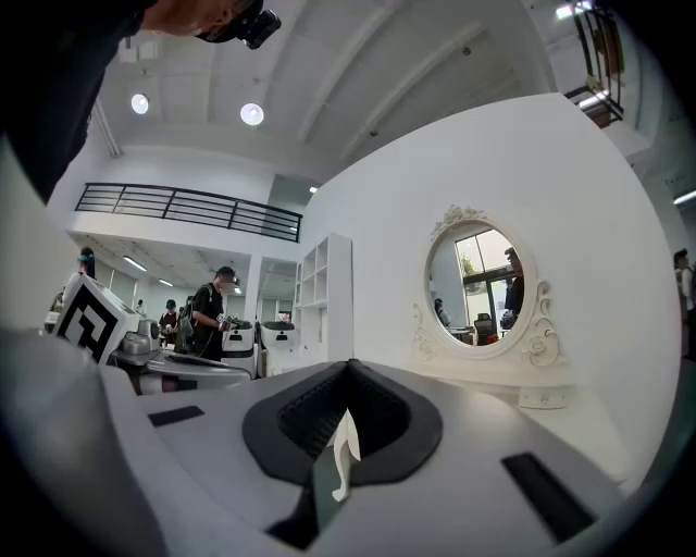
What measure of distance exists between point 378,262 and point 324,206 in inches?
68.21

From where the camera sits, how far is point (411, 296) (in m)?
0.878

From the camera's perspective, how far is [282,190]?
4.187 meters

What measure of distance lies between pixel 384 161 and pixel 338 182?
3.308 feet

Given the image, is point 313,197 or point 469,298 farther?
point 313,197

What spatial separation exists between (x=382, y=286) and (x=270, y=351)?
136.2 centimetres

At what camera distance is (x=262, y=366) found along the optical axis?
2.065 m

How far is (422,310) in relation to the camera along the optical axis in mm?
803

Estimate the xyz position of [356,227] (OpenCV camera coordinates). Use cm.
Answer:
(7.7, -49.4, 151.7)

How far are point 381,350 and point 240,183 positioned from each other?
191.66 inches

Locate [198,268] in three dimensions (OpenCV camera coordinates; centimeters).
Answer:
(-381.4, -30.1, 334.1)

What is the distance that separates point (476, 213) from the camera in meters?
0.596

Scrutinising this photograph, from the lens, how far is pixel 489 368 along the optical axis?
480 millimetres

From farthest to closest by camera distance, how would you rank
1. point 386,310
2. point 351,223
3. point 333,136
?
point 333,136
point 351,223
point 386,310

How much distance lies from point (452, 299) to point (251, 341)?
2338 millimetres

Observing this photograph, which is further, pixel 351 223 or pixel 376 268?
pixel 351 223

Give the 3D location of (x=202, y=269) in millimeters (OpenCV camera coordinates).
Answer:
(-3729, -275, 3416)

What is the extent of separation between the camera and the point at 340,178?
82.13 inches

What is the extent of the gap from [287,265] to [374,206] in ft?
9.295

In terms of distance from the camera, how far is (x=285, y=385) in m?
0.070

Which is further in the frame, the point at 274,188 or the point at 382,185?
the point at 274,188

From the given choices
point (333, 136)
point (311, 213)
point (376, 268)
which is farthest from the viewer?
point (333, 136)

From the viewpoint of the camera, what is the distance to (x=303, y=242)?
3132 millimetres
